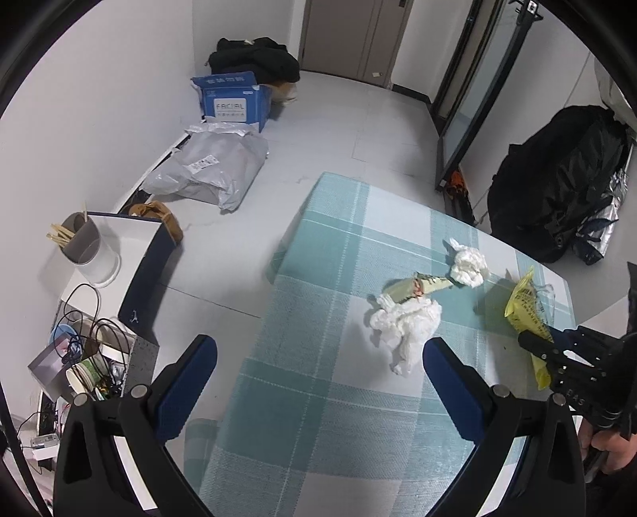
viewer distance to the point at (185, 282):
59.6 cm
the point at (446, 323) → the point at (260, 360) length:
15.5 cm
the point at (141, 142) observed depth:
58.7 cm
